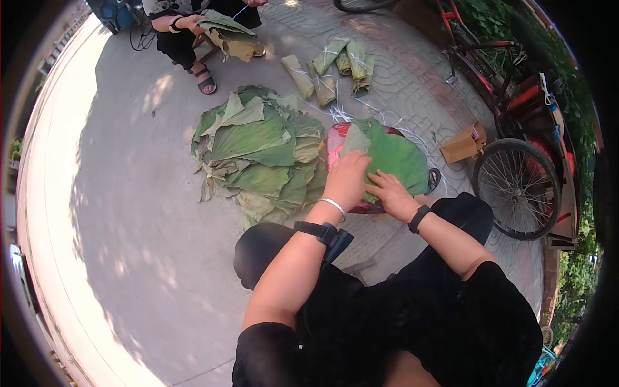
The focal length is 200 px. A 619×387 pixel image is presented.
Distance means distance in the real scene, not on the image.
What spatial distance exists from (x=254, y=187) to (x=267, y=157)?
12.2 centimetres

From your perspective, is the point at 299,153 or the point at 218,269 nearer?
the point at 299,153

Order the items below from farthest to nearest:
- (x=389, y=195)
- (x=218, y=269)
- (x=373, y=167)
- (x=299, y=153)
(x=218, y=269) > (x=299, y=153) > (x=373, y=167) > (x=389, y=195)

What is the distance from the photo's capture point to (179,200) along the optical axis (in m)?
0.80

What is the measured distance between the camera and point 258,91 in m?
0.80

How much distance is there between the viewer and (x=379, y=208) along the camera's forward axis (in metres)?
0.53

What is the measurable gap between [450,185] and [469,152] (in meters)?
0.20

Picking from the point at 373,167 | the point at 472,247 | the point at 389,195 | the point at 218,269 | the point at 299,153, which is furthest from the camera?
the point at 218,269

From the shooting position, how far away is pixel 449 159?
79.8 centimetres

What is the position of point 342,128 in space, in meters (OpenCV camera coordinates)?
(0.106, -0.210, 0.558)

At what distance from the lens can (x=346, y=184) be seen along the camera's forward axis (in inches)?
14.44

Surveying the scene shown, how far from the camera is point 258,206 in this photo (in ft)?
2.52

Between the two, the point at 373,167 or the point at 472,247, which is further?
the point at 373,167

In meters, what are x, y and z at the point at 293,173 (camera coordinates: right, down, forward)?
(-0.049, -0.093, 0.729)

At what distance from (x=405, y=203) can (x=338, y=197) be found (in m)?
0.18

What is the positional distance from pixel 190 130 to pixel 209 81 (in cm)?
30.2

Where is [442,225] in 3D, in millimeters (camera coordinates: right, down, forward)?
(299, 59, 357)

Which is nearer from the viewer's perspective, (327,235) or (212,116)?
(327,235)

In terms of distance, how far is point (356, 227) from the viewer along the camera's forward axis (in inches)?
33.26

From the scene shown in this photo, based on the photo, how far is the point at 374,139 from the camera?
1.743ft

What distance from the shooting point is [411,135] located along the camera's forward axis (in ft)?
2.80

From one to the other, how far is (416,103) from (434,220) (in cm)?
81.6

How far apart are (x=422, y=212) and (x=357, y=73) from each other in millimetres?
722
